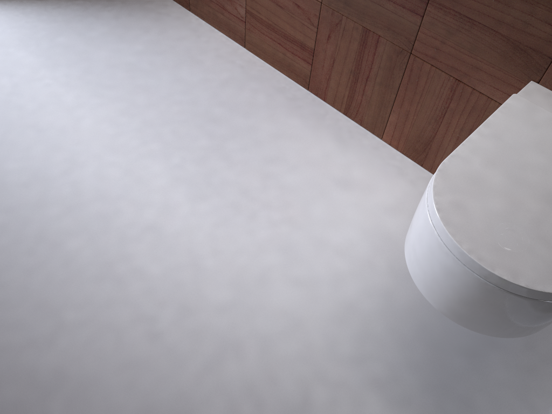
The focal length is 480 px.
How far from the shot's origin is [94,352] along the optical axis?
3.41 ft

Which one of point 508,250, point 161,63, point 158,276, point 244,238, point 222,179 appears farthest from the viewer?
point 161,63

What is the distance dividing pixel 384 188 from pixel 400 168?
102mm

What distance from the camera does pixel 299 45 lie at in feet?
5.07

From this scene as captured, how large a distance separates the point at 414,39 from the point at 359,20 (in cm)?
18

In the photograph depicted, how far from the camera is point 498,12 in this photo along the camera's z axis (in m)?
1.05

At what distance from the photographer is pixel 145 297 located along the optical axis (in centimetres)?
113

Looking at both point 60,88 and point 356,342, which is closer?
point 356,342

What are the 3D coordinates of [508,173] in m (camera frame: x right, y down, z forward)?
(0.41, -0.06, 0.85)

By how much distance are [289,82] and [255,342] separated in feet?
3.10

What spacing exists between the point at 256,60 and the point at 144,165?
2.03ft

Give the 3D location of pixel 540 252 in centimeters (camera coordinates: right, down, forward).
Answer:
(42, 7, 75)

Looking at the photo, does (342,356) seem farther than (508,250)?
Yes

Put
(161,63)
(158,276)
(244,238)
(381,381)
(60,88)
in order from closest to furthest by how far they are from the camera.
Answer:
(381,381) → (158,276) → (244,238) → (60,88) → (161,63)

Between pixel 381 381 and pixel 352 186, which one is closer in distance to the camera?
pixel 381 381

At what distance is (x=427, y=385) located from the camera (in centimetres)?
105

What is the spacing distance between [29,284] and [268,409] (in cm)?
63

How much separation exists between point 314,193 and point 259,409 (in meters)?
0.60

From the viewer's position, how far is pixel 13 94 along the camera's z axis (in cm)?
152

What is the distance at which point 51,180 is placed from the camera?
4.34 ft

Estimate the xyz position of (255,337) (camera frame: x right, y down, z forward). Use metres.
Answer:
(-0.05, 0.30, 1.09)

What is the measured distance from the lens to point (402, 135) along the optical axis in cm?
144

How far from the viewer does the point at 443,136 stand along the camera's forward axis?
133 centimetres
